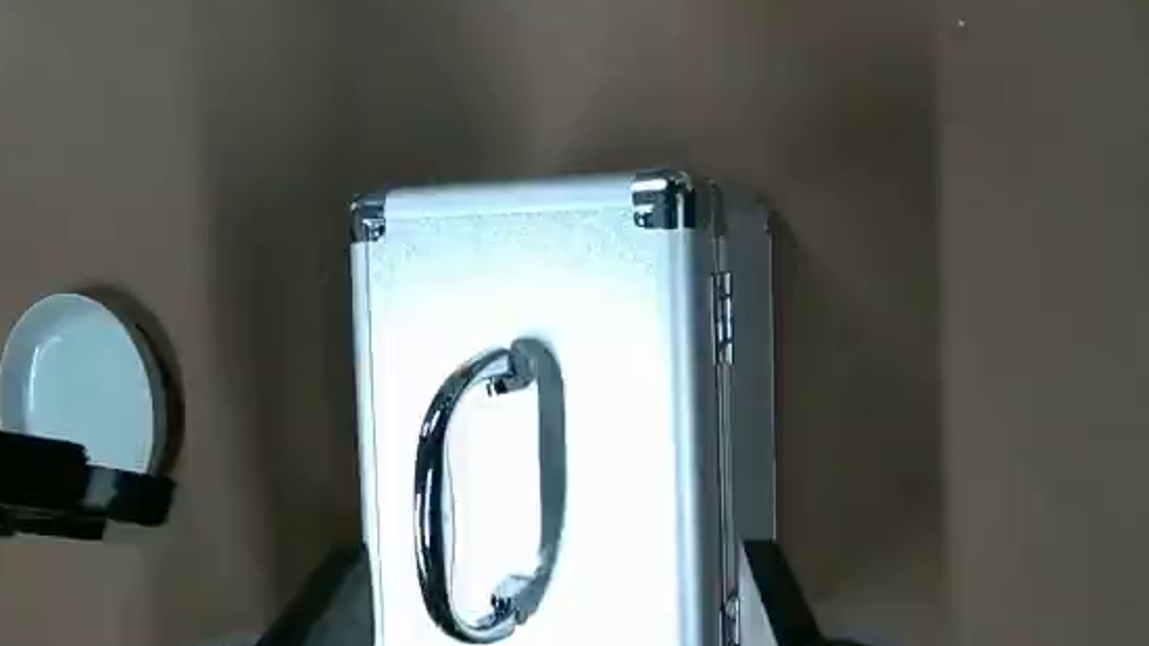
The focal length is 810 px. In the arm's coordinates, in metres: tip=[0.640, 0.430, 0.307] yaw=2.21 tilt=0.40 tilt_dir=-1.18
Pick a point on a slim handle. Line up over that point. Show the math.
Slim handle: at (430, 507)
Spot straight below the gripper: (804, 371)
Gap right in the picture ≈ -0.096 m
Gap up in the picture ≈ -0.027 m
Picture right, in the arm's axes = (cos(yaw), sin(yaw)) = (cos(2.21), sin(2.21)) = (-0.597, 0.803)
Picture up, in the arm's axes = (-sin(yaw), cos(yaw)) = (-0.803, -0.597)
Move = gap right × picture right + gap up × picture up = -0.096 × (-0.597, 0.803) + (-0.027) × (-0.803, -0.597) = (0.079, -0.061) m
Target = tip + move = (0.640, 0.430) + (0.079, -0.061) = (0.719, 0.369) m
Length of the move = √(0.079² + (-0.061)²) = 0.100 m
Lined up to begin with (within 0.02 m)? 0.100 ≥ 0.02, so no
